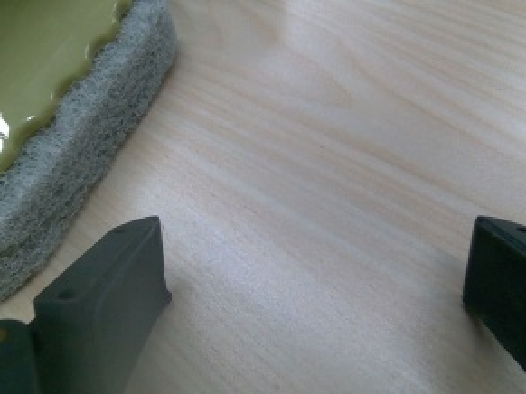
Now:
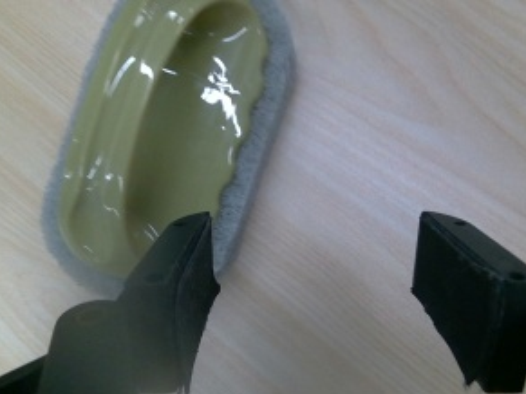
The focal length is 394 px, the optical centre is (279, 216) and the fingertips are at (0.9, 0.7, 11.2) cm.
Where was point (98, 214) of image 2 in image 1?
out of view
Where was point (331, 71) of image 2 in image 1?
[220, 59]
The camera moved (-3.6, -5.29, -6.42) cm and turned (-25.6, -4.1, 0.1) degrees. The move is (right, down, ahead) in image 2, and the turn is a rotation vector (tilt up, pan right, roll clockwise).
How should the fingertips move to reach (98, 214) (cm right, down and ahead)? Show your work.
Match in image 1: out of view, so can't triangulate
Depth by eye ≈ 13.7 cm
Right of the camera = (x - centre x) · depth / focal length = (98 - 279) · 13.7 / 394 = -6.3 cm
Down from the camera = (y - centre y) · depth / focal length = (214 - 216) · 13.7 / 394 = -0.1 cm
From the fingertips = (right, down, depth) - fingertips = (-6.3, -0.1, 13.7) - (0.9, 0.7, 11.2) = (-7.2, -0.8, 2.5) cm
Between the fingers? no
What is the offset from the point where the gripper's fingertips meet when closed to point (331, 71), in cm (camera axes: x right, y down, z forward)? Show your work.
Match in image 1: (220, 59)
Lens distortion: small
Without the rotation = (220, 59) rotated by (25.6, 4.1, -0.1) degrees = (232, -208)
Shift in y = -208 - 71 = -279 px
Pixels from centre = -208 - 216 = -424 px
Depth = (focal length · move down - pixels from centre · move ahead) / shift = (394 · (-5.29) - (-424) · (-6.42)) / (-279) = (-2084.26 - 2722.08) / (-279) = -4806.34 / (-279) = 17.2 cm
Right of the camera = (x - centre x) · depth / focal length = (331 - 279) · 17.2 / 394 = 2.3 cm
Down from the camera = (y - centre y) · depth / focal length = (71 - 216) · 17.2 / 394 = -6.3 cm
From the fingertips = (right, down, depth) - fingertips = (2.3, -6.3, 17.2) - (0.9, 0.7, 11.2) = (1.4, -7.0, 6.0) cm
Between the fingers? no
